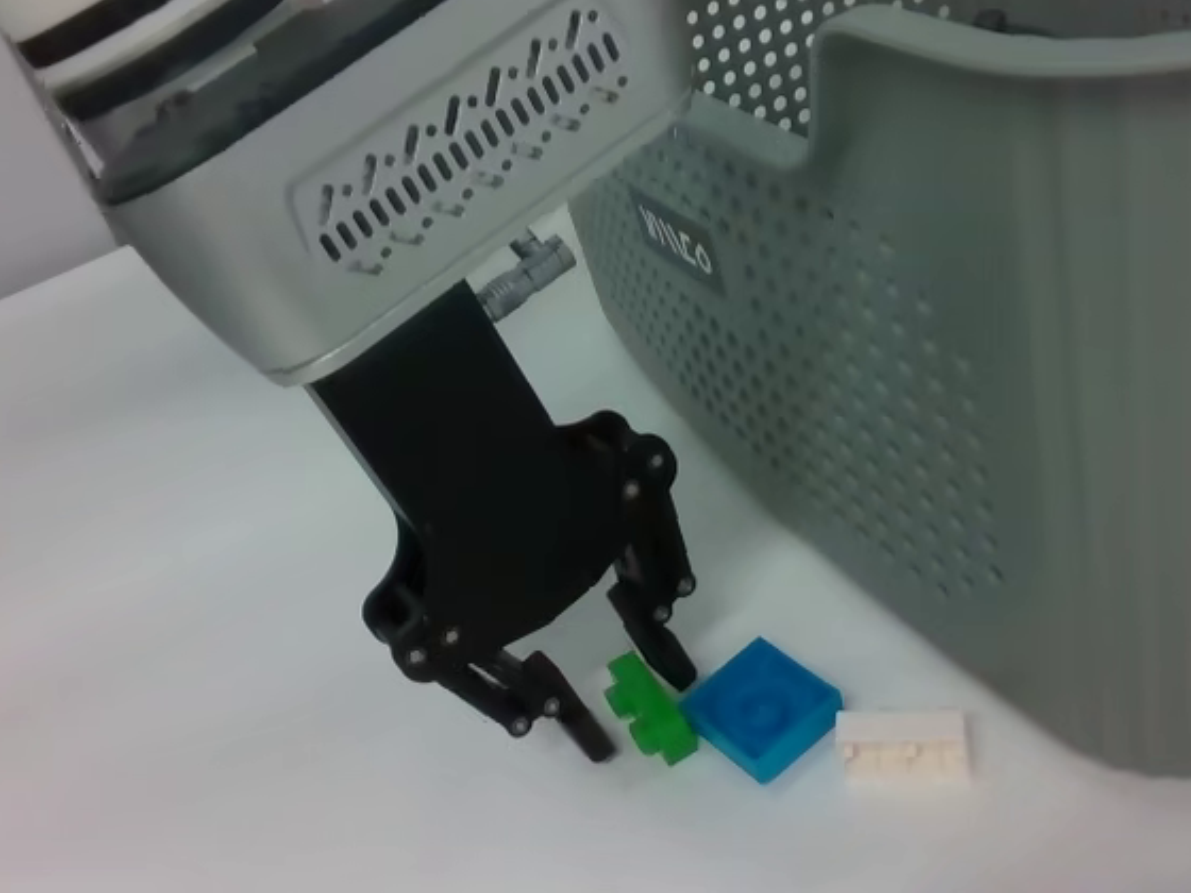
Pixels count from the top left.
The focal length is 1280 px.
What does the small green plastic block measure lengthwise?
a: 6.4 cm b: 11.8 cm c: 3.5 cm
c

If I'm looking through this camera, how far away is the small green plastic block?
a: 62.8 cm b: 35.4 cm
b

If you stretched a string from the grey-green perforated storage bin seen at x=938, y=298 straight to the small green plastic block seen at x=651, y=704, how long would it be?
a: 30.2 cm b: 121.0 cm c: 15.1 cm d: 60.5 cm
c

